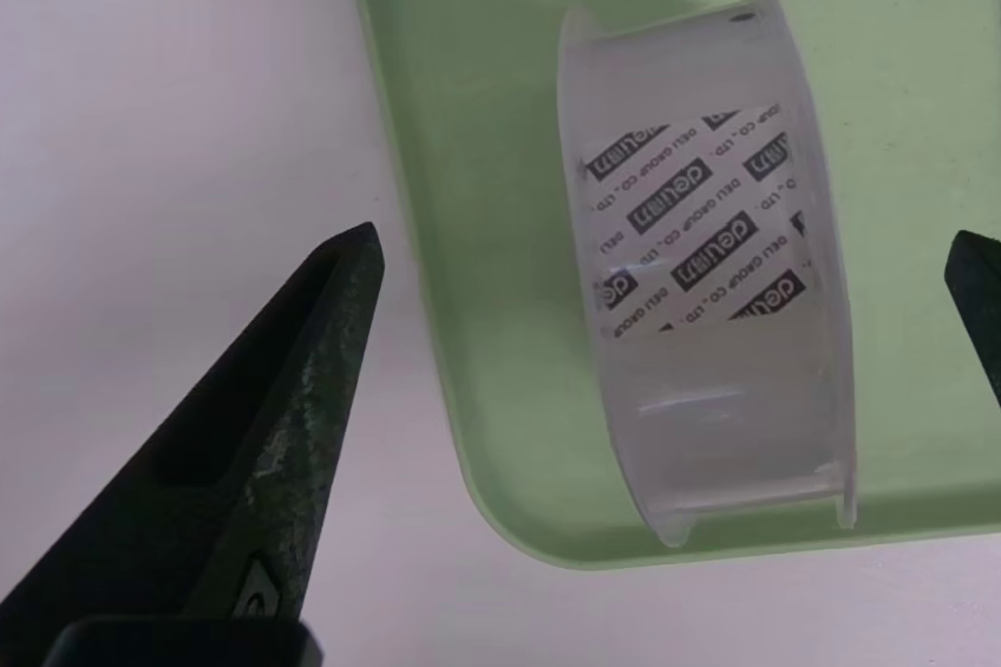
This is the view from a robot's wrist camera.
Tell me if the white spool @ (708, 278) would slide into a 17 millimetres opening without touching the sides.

no

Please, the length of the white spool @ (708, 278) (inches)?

Around 3.3 inches, longest side.

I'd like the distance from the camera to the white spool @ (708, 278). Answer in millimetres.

Close to 108 millimetres.

